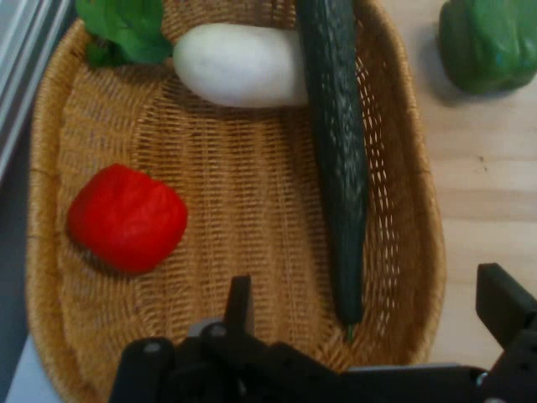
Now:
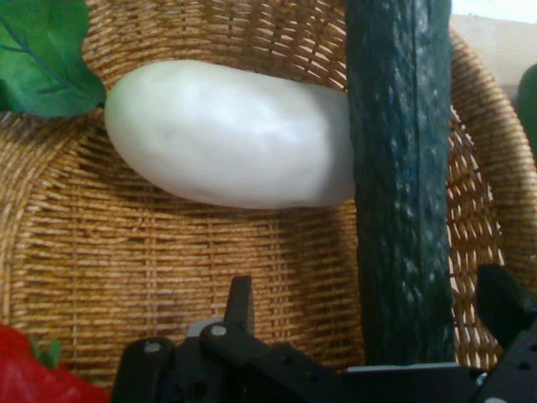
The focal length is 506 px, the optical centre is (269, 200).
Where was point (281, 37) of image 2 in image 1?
[277, 7]
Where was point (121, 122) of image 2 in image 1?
[180, 60]
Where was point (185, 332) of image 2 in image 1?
[224, 182]
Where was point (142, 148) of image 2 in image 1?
[191, 73]
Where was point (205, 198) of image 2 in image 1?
[229, 102]
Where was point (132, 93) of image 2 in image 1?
[184, 44]
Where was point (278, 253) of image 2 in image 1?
[278, 138]
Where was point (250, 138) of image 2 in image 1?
[248, 61]
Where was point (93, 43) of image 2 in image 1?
[167, 23]
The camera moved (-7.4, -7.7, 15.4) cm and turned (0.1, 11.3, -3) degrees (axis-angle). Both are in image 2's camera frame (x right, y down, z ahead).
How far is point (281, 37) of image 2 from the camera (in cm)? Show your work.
In image 1: (277, 7)
Lens distortion: small
Without the rotation = (277, 7) rotated by (-0.1, -11.3, 3) degrees = (187, 3)
Shift in x = 187 - 281 = -94 px
Pixels from centre = 187 - 269 = -82 px
Depth = (focal length · move right - pixels from centre · move ahead) / shift = (506 · (-7.4) - (-82) · 15.4) / (-94) = (-3744.4 - (-1262.8)) / (-94) = -2481.6 / (-94) = 26.4 cm
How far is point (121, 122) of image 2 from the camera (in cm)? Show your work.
In image 1: (180, 60)
Lens distortion: small
Without the rotation = (180, 60) rotated by (-0.1, -11.3, 3) degrees = (80, 46)
Shift in y = 46 - 122 = -76 px
Pixels from centre = 46 - 200 = -154 px
Depth = (focal length · move down - pixels from centre · move ahead) / shift = (506 · (-7.7) - (-154) · 15.4) / (-76) = (-3896.2 - (-2371.6)) / (-76) = -1524.6 / (-76) = 20.1 cm
